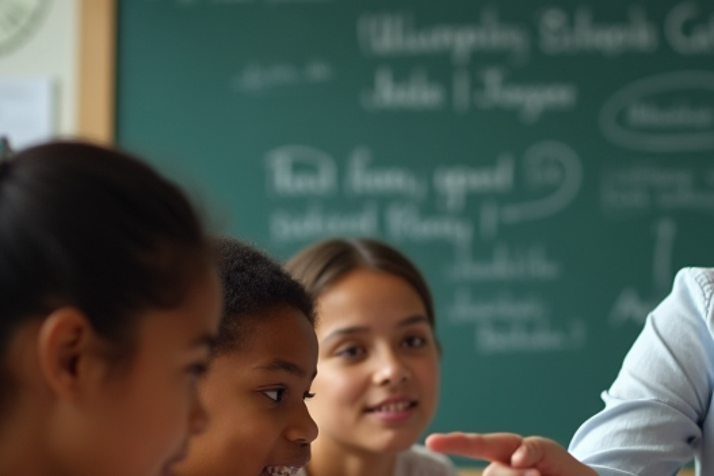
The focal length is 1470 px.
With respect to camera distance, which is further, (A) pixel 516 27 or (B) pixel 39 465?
(A) pixel 516 27

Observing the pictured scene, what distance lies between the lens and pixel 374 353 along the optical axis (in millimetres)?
2483

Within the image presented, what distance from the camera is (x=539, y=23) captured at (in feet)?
13.5

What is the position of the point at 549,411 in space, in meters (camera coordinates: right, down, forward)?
(0.53, 0.48, 3.98)

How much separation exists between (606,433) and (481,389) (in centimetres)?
219

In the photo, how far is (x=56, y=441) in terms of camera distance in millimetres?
1155

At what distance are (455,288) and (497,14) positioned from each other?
771 mm

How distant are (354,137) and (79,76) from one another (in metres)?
0.78

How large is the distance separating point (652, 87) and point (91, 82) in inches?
61.3

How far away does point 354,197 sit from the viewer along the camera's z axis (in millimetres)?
4129

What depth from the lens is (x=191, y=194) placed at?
1.27 metres

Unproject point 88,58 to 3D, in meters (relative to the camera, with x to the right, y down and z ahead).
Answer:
(-0.74, -0.49, 4.23)

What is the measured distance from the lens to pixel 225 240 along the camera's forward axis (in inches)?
80.6

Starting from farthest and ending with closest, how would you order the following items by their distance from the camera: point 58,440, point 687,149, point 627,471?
point 687,149
point 627,471
point 58,440

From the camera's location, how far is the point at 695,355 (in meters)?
1.89

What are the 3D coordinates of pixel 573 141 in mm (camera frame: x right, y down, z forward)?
(605, -270, 4083)

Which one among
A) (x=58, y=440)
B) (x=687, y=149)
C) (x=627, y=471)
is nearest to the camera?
(x=58, y=440)

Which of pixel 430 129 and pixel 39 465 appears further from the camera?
pixel 430 129

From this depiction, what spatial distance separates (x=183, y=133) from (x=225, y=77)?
0.20 metres

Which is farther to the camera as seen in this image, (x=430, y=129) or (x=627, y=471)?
(x=430, y=129)

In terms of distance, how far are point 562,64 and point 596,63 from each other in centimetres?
9

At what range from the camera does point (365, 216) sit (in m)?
4.12

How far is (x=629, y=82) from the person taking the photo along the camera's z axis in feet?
13.4
